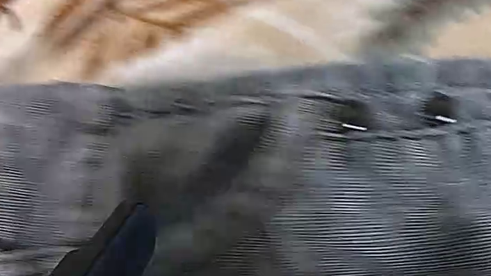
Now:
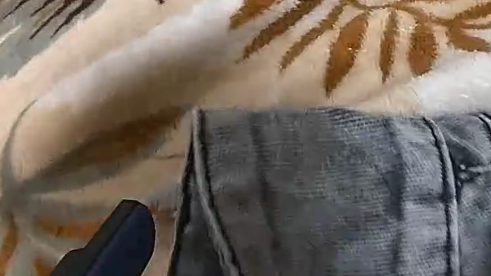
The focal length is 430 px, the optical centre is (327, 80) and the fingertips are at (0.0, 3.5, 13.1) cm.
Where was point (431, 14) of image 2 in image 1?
[158, 20]
